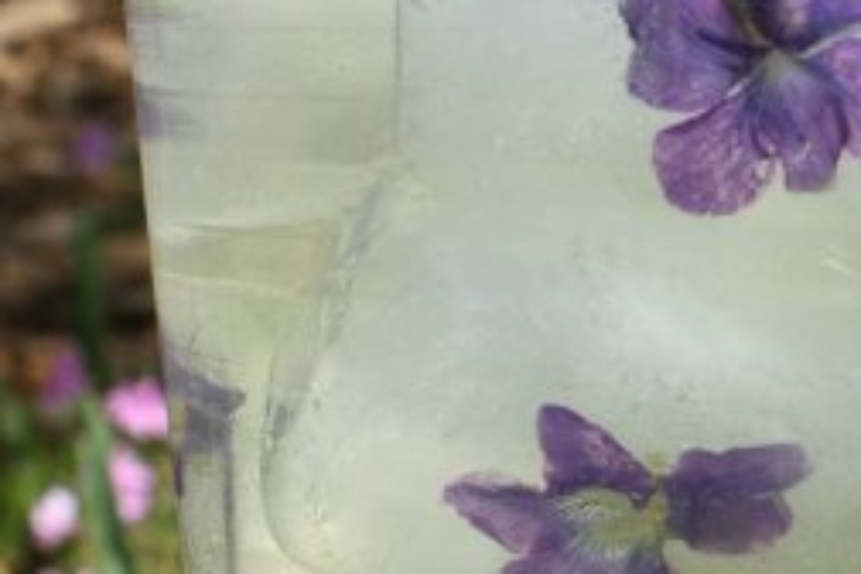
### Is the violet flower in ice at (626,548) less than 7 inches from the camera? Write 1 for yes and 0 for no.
0

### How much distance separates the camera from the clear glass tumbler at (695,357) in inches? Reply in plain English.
The clear glass tumbler at (695,357) sits 11.2 inches from the camera.

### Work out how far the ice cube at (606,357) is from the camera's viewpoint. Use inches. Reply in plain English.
The ice cube at (606,357) sits 11.2 inches from the camera.

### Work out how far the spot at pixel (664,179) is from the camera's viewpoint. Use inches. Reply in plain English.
The camera's distance to the spot at pixel (664,179) comes out to 11.2 inches.

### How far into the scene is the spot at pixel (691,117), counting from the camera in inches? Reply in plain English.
The spot at pixel (691,117) appears at a camera distance of 11.2 inches.

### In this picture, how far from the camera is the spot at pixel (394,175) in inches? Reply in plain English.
The z-distance from the camera to the spot at pixel (394,175) is 11.4 inches.

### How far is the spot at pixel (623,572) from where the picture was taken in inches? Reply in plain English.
The z-distance from the camera to the spot at pixel (623,572) is 11.4 inches.

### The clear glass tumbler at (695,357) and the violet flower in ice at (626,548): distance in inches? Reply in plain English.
The vector from the clear glass tumbler at (695,357) to the violet flower in ice at (626,548) has a length of 0.6 inches.

